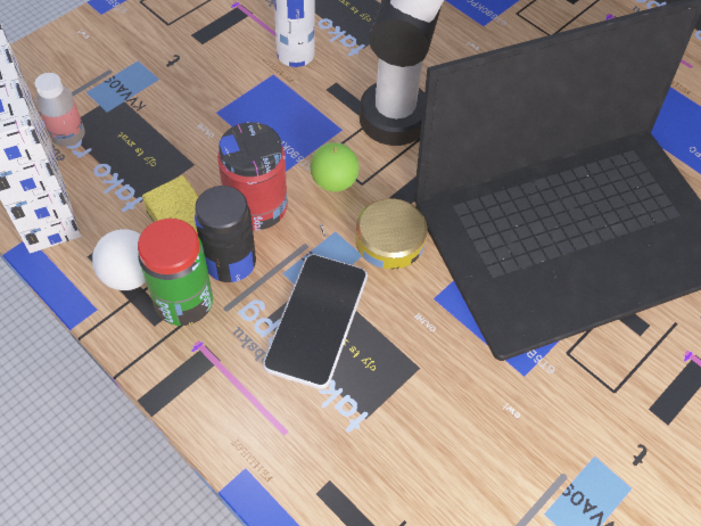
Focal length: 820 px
As far as I can tell, the spot at <533, 276> is 97.4 centimetres from the camera.
Relative to the camera, the phone at <315, 321> sits at a depth of 93.5 centimetres.
The Euclidean distance from the jar at <255, 170> to the spot at <30, 211> measures 25.7 centimetres.
